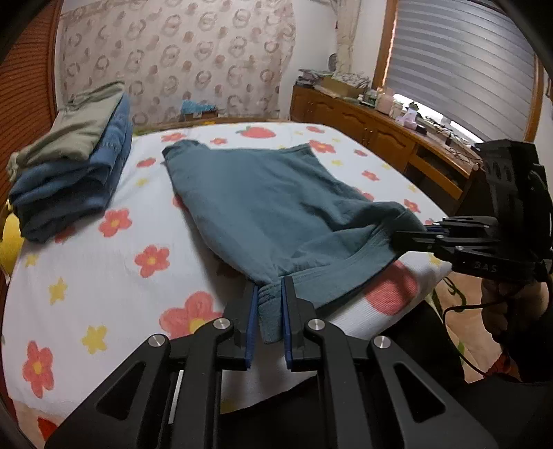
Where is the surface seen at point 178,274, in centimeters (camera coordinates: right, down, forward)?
(-7.5, 3.5, 16.4)

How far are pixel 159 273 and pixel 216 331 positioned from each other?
0.116m

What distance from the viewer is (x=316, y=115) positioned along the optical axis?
1853mm

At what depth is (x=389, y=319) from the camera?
6.27 inches

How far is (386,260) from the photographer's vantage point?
0.168m

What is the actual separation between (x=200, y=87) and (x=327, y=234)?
84.11 inches

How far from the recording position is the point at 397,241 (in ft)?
0.569

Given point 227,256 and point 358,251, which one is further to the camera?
point 358,251

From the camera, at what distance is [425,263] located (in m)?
0.209

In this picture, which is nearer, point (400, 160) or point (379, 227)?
point (379, 227)

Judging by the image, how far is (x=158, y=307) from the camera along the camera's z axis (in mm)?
140

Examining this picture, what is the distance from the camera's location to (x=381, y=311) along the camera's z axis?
16.1 cm

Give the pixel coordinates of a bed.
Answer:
[86,276]

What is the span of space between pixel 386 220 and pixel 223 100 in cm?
217.4

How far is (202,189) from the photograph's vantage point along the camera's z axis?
213 millimetres

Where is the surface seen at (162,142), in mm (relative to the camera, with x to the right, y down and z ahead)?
(-204, -171, 348)

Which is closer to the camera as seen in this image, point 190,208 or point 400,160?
point 190,208

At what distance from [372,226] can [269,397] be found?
0.171 metres
